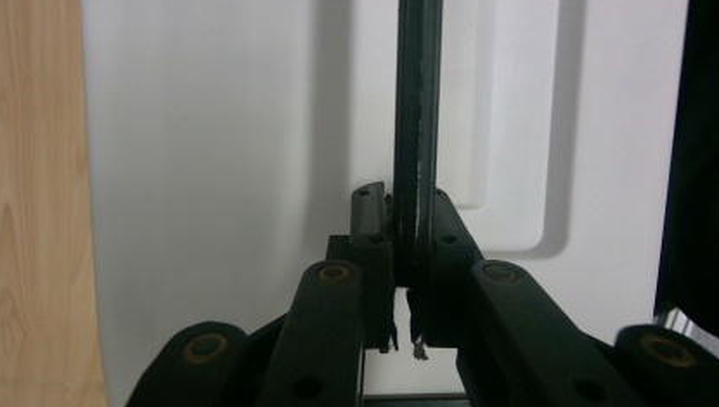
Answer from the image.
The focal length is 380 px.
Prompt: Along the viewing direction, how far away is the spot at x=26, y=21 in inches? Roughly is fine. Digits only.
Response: 11

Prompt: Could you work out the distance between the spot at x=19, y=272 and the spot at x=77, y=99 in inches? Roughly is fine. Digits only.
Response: 6

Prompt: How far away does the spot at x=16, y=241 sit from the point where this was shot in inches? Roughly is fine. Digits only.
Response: 12

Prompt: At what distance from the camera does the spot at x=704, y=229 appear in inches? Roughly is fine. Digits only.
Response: 11

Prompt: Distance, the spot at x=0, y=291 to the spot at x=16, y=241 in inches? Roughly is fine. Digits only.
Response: 2

